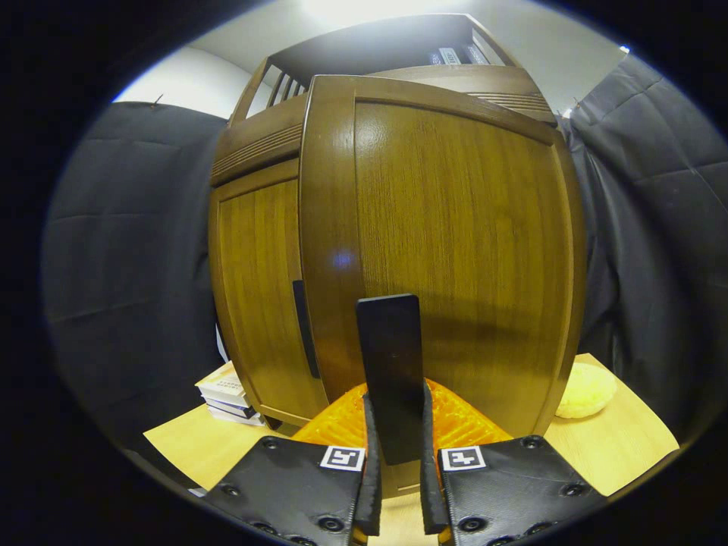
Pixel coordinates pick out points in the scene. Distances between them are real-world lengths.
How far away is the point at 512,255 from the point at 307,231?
0.491ft

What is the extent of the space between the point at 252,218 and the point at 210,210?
0.12 meters

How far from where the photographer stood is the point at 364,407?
9.8 centimetres

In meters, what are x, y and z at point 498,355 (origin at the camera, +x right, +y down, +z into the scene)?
(0.111, 0.079, 0.172)

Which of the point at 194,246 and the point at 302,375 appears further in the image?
the point at 194,246

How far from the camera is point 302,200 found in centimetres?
14.0

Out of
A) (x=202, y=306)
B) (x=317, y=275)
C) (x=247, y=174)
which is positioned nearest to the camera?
(x=317, y=275)

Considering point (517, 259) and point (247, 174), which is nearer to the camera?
point (517, 259)

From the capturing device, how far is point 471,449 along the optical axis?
0.184ft

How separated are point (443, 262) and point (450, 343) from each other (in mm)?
70

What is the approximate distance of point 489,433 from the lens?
6.6cm

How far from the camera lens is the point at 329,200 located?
145 millimetres

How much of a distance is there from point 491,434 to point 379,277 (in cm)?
12.1

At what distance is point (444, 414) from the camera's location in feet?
0.29

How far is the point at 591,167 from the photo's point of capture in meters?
0.67

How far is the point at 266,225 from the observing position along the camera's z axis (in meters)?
0.33

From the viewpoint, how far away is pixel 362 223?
0.15 m

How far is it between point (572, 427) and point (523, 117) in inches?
25.07

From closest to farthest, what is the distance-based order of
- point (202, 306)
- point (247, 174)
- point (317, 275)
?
point (317, 275) < point (247, 174) < point (202, 306)

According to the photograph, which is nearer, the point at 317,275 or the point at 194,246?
the point at 317,275

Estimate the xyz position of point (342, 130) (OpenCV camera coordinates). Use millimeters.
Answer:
(-19, -108, 140)

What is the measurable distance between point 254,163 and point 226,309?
27.4 cm

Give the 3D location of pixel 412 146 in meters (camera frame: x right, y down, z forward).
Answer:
(0.031, -0.102, 0.150)
